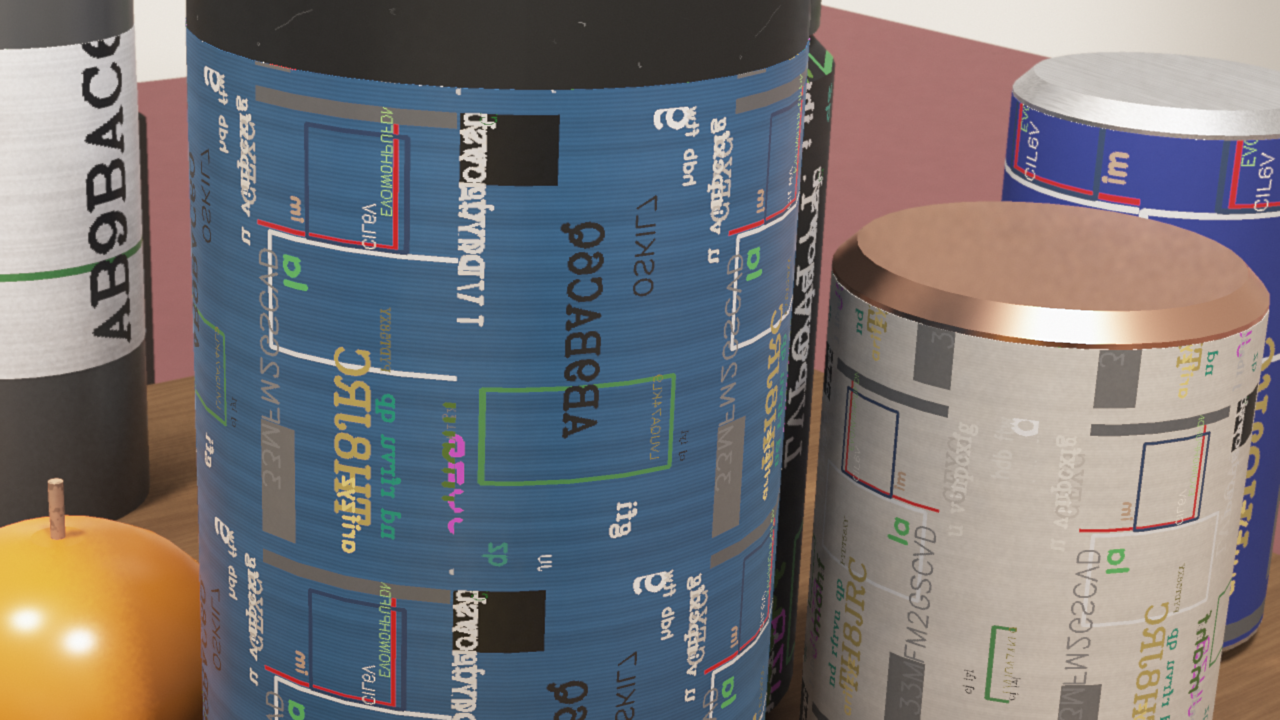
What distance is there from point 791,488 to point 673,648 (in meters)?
0.119

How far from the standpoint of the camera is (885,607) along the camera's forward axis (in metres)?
0.375

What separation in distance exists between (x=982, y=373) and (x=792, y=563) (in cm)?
9.5

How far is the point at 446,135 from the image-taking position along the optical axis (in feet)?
0.915

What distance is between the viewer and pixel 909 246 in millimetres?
382

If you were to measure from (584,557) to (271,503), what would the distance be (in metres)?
0.044

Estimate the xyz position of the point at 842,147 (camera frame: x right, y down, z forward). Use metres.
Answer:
(0.452, -0.474, 4.985)

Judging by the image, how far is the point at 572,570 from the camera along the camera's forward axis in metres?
0.300

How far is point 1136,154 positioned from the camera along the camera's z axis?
440 millimetres

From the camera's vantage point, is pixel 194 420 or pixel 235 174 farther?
pixel 194 420

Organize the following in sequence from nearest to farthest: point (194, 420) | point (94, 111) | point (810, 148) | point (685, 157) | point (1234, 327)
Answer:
point (685, 157), point (1234, 327), point (810, 148), point (94, 111), point (194, 420)

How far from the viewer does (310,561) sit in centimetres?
30.4

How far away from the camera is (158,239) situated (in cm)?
408.6

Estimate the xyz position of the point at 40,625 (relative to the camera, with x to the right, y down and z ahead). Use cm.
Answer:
(-9.7, 4.3, 36.1)

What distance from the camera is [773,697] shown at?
17.36 inches

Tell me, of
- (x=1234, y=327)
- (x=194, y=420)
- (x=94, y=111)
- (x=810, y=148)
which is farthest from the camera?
(x=194, y=420)

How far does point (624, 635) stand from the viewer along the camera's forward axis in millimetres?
307

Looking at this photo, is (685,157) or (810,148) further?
(810,148)

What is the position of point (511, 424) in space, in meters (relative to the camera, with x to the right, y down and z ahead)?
(-0.017, 0.008, 0.291)

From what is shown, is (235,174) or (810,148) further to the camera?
(810,148)

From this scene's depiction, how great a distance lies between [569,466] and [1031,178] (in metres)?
0.194

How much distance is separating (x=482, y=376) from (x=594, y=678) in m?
0.048
